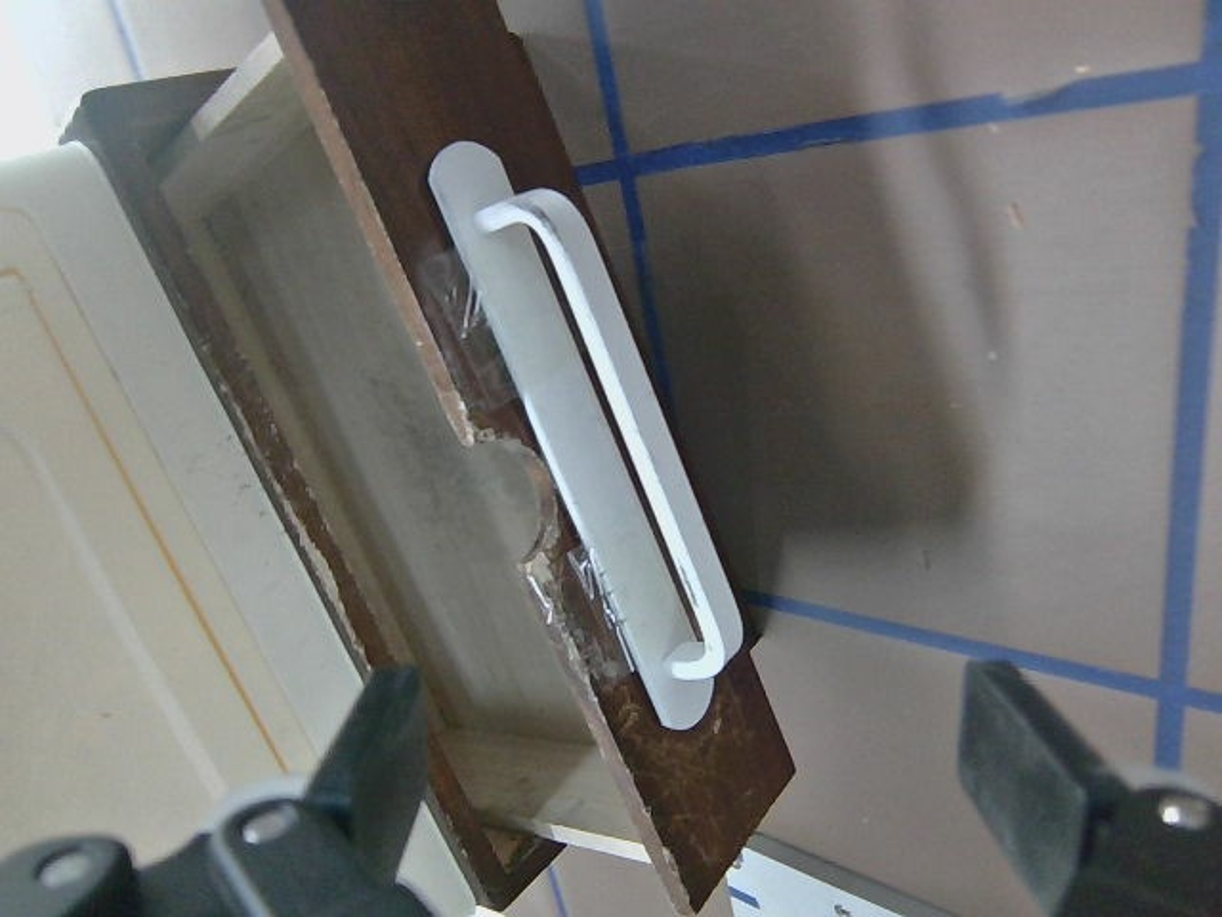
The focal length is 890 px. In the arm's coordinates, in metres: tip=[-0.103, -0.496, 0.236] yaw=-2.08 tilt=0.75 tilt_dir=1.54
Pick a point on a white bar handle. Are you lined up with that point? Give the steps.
White bar handle: pixel (541, 209)
Going straight down, the gripper lands at: (1095, 295)
Offset right in the image ≈ -0.110 m
Offset up in the image ≈ 0.049 m
Image right, in the arm's axes = (cos(yaw), sin(yaw)) = (cos(-2.08), sin(-2.08)) = (-0.487, -0.873)
Image up, in the arm's axes = (-sin(yaw), cos(yaw)) = (0.873, -0.487)
Move = offset right · image right + offset up · image up = -0.110 · (-0.487, -0.873) + 0.049 · (0.873, -0.487) = (0.096, 0.072) m
Goal = tip + move = (-0.103, -0.496) + (0.096, 0.072) = (-0.007, -0.424) m
Distance to move = √(0.096² + 0.072²) = 0.120 m
Lined up (within 0.02 m)? 0.120 ≥ 0.02, so no
